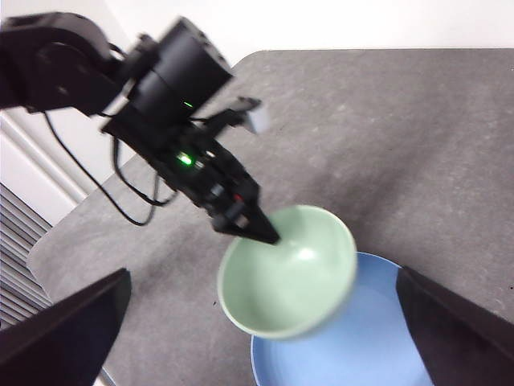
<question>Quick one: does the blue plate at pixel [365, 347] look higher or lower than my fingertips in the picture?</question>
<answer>lower</answer>
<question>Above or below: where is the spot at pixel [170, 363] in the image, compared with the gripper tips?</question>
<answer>below</answer>
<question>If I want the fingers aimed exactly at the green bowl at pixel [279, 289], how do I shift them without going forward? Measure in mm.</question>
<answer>16 to the right, 165 down</answer>
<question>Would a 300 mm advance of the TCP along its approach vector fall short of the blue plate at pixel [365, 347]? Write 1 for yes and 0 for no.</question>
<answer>0</answer>
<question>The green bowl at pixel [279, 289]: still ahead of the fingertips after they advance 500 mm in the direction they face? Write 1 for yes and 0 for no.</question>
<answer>0</answer>
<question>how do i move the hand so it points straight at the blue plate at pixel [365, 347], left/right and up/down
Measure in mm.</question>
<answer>105 to the right, 217 down</answer>
